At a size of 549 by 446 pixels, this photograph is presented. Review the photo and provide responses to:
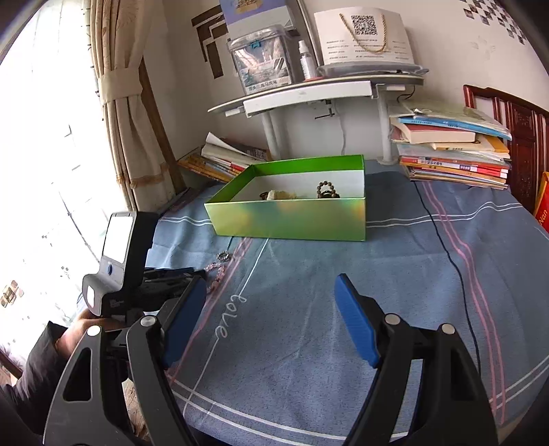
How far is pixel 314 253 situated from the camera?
30.3 cm

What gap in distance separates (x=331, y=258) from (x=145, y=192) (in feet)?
1.706

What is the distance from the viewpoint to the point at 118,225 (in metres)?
0.195

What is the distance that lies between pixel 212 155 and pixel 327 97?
363 mm

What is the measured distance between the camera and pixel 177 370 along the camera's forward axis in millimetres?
180

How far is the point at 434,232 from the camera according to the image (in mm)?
258

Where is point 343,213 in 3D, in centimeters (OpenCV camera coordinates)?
(9.9, -1.3, 27.9)

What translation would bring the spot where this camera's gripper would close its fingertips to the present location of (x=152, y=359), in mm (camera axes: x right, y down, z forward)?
(-40, 8, -79)

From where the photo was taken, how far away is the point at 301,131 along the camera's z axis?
2.098 ft

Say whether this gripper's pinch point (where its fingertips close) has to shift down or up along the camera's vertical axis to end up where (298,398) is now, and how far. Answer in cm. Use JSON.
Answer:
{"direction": "down", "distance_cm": 12.0}

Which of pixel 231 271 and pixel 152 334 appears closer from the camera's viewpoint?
pixel 152 334

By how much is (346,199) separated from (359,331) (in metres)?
0.213

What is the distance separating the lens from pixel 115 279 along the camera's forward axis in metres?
0.160

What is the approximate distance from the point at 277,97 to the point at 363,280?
33.8cm

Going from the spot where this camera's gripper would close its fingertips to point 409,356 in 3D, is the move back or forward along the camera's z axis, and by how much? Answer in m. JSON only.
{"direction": "back", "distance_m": 0.080}

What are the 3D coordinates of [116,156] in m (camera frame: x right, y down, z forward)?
(-0.409, -0.175, 0.427)

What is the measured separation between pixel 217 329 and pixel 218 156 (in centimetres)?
46.4

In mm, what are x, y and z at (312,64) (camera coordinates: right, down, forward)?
(101, -390, 406)

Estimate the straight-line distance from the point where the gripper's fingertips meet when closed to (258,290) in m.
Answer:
0.149

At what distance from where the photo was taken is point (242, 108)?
1.325 feet

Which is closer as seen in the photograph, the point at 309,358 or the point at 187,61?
the point at 309,358

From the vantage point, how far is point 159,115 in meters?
0.540

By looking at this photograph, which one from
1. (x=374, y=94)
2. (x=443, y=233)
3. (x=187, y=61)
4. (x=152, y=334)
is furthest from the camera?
(x=187, y=61)

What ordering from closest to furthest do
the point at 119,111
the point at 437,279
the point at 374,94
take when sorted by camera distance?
the point at 437,279 < the point at 374,94 < the point at 119,111

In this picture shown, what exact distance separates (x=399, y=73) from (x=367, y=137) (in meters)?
0.326

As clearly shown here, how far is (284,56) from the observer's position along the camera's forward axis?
15.47 inches

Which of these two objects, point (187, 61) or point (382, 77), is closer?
point (382, 77)
